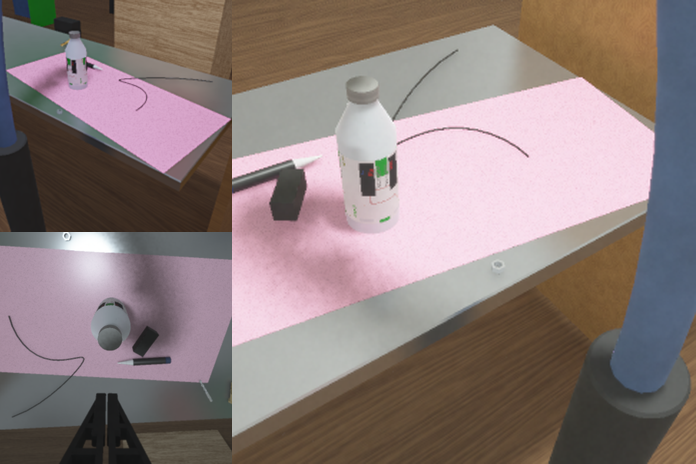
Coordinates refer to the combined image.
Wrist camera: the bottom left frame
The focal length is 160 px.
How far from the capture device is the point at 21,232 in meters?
0.29

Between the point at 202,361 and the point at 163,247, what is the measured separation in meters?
0.27

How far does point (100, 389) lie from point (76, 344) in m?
0.14

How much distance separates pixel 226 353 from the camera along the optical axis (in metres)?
0.39

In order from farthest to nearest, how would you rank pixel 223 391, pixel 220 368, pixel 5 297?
pixel 223 391 > pixel 220 368 > pixel 5 297

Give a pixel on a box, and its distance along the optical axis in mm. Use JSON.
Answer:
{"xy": [145, 341], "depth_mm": 348}

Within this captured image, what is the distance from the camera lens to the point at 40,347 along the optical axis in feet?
1.25

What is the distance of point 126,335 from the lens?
0.24m

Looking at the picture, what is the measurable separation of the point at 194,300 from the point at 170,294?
5.3 centimetres

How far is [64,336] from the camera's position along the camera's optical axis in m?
0.37

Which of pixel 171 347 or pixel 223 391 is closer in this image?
pixel 171 347

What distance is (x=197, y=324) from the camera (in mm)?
362

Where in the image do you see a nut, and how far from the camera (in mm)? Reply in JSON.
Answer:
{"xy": [64, 236], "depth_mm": 287}

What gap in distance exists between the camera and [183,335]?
1.223 ft

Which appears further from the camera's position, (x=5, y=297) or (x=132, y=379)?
(x=132, y=379)

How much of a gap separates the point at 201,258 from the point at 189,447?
1387 millimetres

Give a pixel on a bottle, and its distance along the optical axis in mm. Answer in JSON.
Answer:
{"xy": [110, 318], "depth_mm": 216}

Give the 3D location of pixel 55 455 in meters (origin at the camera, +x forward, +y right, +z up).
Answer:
(1.512, -0.573, -1.011)

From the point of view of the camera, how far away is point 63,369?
0.41 metres

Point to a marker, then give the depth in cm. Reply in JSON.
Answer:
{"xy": [147, 361], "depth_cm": 38.1}

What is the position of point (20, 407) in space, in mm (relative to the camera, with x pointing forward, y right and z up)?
(456, -272, -168)
